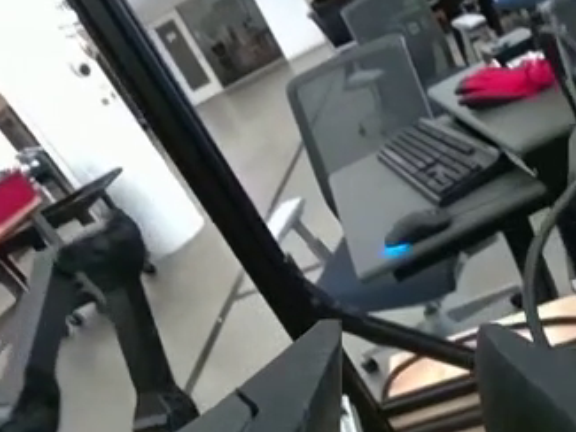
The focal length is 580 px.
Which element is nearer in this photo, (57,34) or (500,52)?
(500,52)

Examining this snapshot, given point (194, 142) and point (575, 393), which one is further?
point (194, 142)

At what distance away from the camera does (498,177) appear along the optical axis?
1.065m

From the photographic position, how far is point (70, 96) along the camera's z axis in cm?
414.9

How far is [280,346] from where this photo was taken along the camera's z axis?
285.0cm

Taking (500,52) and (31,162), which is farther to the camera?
(31,162)

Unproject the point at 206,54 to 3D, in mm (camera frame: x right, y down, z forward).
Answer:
(-746, -1526, 5661)

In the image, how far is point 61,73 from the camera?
4.120 metres

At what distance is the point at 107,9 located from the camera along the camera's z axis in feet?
1.702

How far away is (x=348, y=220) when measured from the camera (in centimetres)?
124.6

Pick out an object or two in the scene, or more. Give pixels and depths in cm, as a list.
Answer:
- grey office chair (365,112): 187.9 cm
- keyboard (445,156): 119.4 cm

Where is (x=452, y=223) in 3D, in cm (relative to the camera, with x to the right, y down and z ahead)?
(29.6, 1.4, 100.6)

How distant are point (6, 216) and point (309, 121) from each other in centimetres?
246.9

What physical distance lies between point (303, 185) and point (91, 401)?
1.809 m

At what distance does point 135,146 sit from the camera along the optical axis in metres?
4.320

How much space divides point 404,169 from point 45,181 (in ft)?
11.386

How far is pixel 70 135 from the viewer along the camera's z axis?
13.719 ft

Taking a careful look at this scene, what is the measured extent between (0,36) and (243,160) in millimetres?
1813
